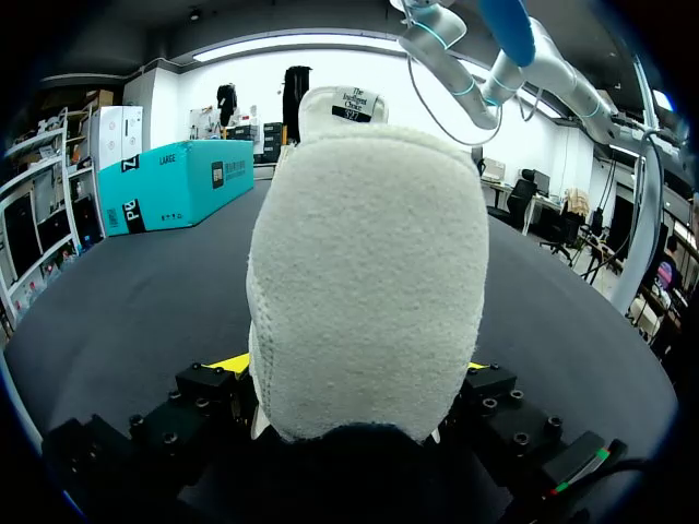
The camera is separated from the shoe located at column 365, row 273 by 0.04m.
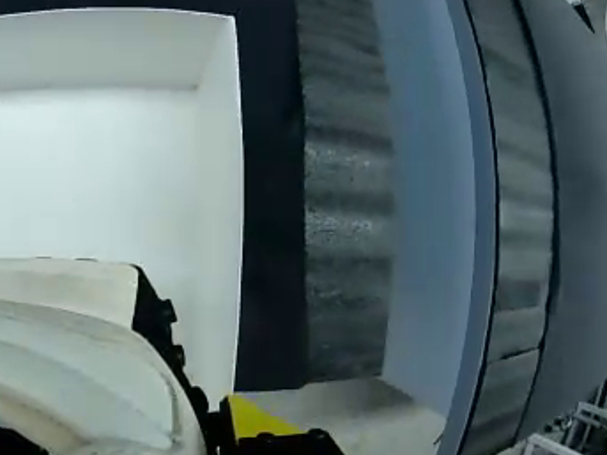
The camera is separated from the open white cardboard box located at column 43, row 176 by 0.29m.
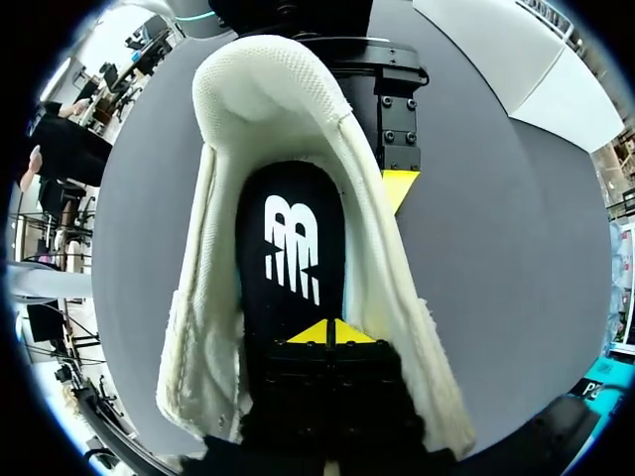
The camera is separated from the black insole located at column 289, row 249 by 0.11m.
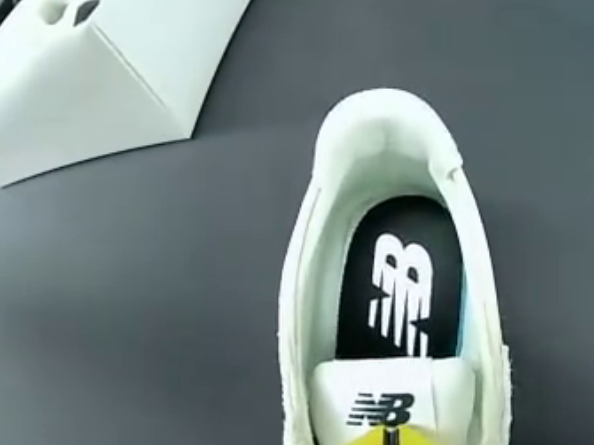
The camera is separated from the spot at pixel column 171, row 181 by 0.28m.
